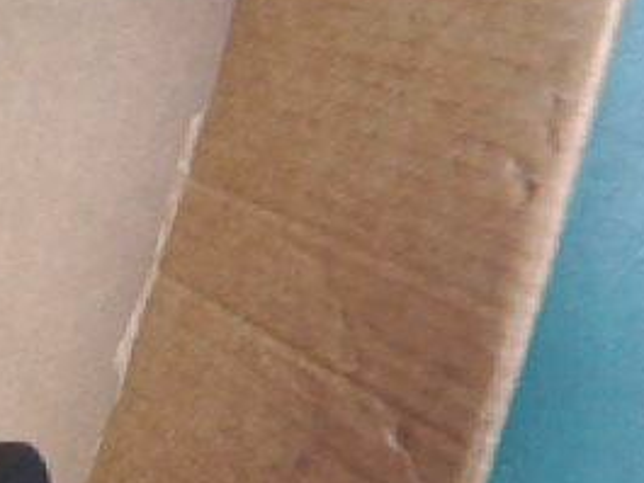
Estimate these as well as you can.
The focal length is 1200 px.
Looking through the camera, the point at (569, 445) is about 27 centimeters away.
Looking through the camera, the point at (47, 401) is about 29 centimeters away.
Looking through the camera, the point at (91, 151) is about 29 centimeters away.
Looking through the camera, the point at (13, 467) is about 11 centimeters away.
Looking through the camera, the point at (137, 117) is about 29 centimeters away.
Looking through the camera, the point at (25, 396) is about 29 centimeters away.
